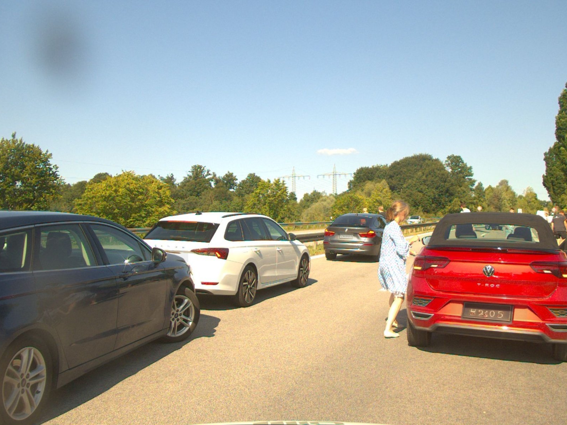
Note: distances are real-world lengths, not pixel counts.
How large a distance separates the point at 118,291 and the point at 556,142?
61579 millimetres

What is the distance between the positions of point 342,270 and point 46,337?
38.0 feet

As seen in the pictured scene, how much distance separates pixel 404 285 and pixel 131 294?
3475 mm

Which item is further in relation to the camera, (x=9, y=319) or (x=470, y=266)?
(x=470, y=266)

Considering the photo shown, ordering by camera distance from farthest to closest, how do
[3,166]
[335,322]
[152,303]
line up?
1. [3,166]
2. [335,322]
3. [152,303]

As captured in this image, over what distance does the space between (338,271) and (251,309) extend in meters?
6.16

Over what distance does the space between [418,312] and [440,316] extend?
265 mm

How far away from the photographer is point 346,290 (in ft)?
37.2

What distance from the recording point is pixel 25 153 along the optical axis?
125 ft

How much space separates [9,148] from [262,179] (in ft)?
139

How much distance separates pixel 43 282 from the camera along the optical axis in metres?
4.09

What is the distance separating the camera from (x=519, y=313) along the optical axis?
5758 mm

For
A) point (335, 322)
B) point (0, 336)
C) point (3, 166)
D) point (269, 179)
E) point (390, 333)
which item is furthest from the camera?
point (269, 179)

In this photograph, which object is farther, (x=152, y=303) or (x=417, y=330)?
(x=417, y=330)

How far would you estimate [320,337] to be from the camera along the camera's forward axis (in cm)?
713

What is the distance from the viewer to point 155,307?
5832 millimetres

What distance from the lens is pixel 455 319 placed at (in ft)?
19.5

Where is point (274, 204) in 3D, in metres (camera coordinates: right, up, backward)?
(-1.16, 1.00, -76.38)

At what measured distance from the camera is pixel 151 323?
5675mm

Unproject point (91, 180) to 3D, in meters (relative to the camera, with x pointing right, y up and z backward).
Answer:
(-16.24, 2.56, -48.03)

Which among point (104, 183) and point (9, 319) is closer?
point (9, 319)

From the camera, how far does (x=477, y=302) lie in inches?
234

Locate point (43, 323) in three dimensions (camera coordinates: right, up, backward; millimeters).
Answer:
(-1715, -756, -4042)
